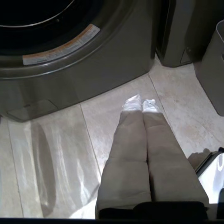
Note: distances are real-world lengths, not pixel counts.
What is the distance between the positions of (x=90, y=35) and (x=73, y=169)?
1.674ft

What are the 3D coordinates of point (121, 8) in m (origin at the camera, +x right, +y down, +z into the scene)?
(0.024, -0.267, 0.526)

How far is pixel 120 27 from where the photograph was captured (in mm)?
566

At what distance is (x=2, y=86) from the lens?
1.977 feet

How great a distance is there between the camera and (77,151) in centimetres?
83.0

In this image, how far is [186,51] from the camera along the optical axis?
790 mm

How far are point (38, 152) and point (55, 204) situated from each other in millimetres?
213

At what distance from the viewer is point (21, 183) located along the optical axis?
820 mm

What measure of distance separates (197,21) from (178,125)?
386 millimetres

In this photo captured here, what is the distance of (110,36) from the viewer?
0.585 meters

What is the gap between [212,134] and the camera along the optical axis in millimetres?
785

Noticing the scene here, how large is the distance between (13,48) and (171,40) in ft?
1.680

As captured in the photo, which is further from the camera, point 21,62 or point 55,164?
point 55,164

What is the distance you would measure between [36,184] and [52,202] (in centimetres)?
9.7

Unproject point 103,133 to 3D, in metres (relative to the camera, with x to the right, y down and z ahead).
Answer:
(-0.037, 0.086, 0.839)

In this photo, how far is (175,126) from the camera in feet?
2.656

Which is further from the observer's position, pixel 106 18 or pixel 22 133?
pixel 22 133

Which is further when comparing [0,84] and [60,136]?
[60,136]

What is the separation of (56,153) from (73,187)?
151mm

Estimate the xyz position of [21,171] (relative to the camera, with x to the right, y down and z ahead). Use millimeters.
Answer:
(-366, 242, 832)
